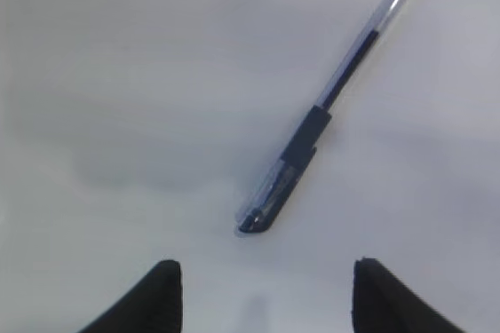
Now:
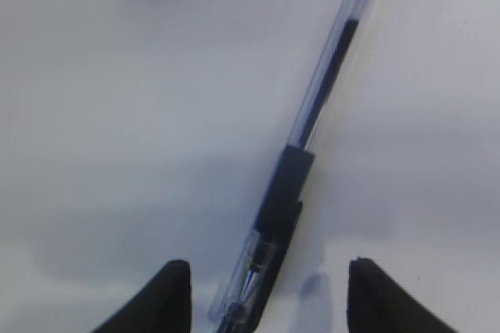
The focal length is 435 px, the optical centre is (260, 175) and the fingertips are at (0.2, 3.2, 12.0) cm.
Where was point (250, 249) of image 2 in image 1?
[274, 172]
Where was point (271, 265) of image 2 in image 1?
[287, 186]
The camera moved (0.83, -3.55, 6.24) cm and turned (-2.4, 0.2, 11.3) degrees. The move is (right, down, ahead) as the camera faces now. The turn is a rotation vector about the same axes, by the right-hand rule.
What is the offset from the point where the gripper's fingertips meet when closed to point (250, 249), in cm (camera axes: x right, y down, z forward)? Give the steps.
Same point in image 1: (274, 172)
Lens distortion: small
Corrected for the turn = (274, 172) rotated by (2.4, -0.2, -11.3) degrees = (270, 151)
Disparity in y = 151 - 249 = -98 px
Pixels from centre = 151 - 175 = -24 px
Depth = (focal length * move down - pixels from centre * move ahead) / disparity = (435 * (-3.55) - (-24) * 6.24) / (-98) = (-1544.25 - (-149.76)) / (-98) = -1394.49 / (-98) = 14.2 cm
Right of the camera = (x - centre x) * depth / focal length = (250 - 260) * 14.2 / 435 = -0.3 cm
Down from the camera = (y - centre y) * depth / focal length = (249 - 175) * 14.2 / 435 = 2.4 cm
Offset = (right, down, depth) - fingertips = (-0.3, 2.4, 14.2) - (0.2, 3.2, 12.0) = (-0.5, -0.8, 2.2) cm
Would the fingertips close on that exact spot? no
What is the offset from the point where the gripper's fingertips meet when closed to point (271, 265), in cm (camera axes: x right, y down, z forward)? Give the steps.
Same point in image 1: (287, 186)
Lens distortion: small
Corrected for the turn = (287, 186) rotated by (2.4, -0.2, -11.3) degrees = (285, 163)
Disparity in y = 163 - 265 = -102 px
Pixels from centre = 163 - 175 = -12 px
Depth = (focal length * move down - pixels from centre * move ahead) / disparity = (435 * (-3.55) - (-12) * 6.24) / (-102) = (-1544.25 - (-74.88)) / (-102) = -1469.37 / (-102) = 14.4 cm
Right of the camera = (x - centre x) * depth / focal length = (271 - 260) * 14.4 / 435 = 0.4 cm
Down from the camera = (y - centre y) * depth / focal length = (265 - 175) * 14.4 / 435 = 3.0 cm
Offset = (right, down, depth) - fingertips = (0.4, 3.0, 14.4) - (0.2, 3.2, 12.0) = (0.2, -0.2, 2.4) cm
Would the fingertips close on that exact spot? no
